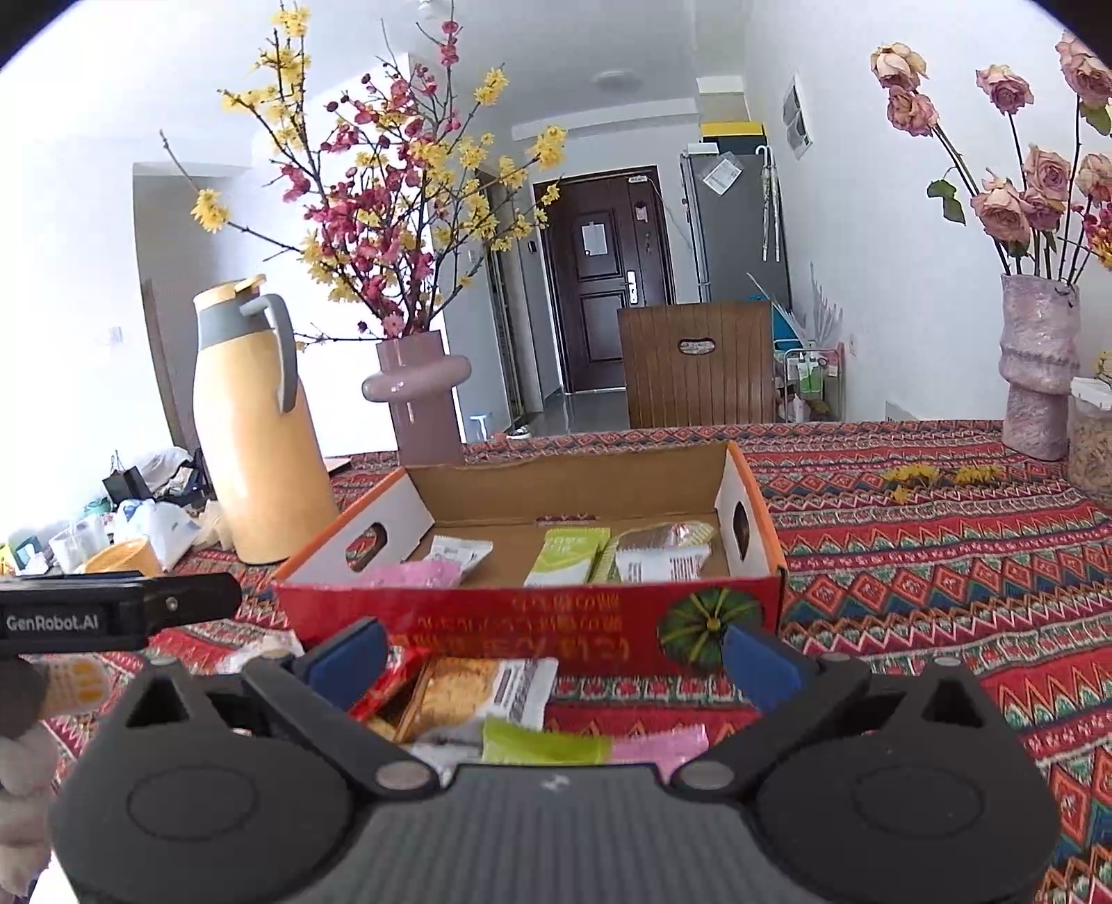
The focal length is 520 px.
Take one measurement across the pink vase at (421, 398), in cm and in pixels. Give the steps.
Physical size ≈ 11.4 cm
Opposite edges: (365, 398), (452, 398)
Apparent size = 452 − 365 = 87 px
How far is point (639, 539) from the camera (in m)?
0.403
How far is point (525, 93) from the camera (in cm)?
318.7
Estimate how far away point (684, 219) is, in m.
3.969
